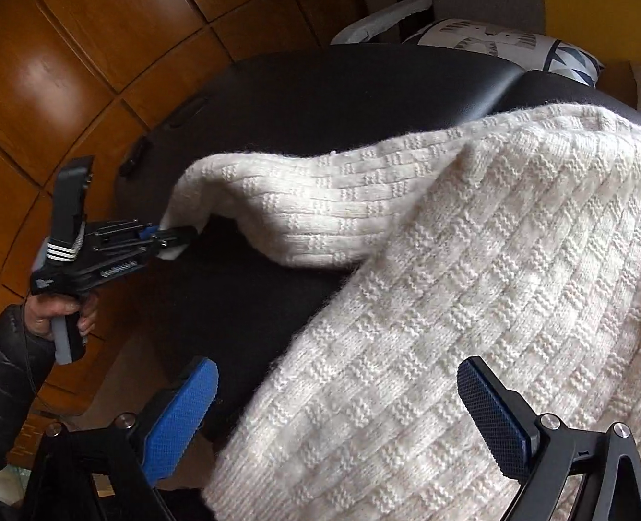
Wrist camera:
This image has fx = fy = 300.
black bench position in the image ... column 347, row 93
